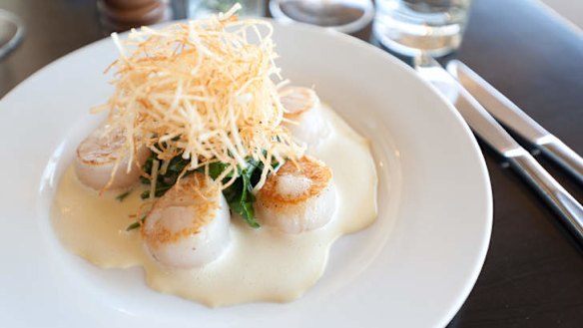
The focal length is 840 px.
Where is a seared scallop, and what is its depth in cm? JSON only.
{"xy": [188, 224], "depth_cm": 41.6}
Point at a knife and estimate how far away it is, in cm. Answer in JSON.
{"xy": [517, 119], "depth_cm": 50.2}
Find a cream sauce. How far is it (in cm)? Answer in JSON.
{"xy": [248, 246], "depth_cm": 43.1}
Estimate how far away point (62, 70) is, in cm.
50.4
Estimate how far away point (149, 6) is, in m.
0.606
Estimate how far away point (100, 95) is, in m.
0.503
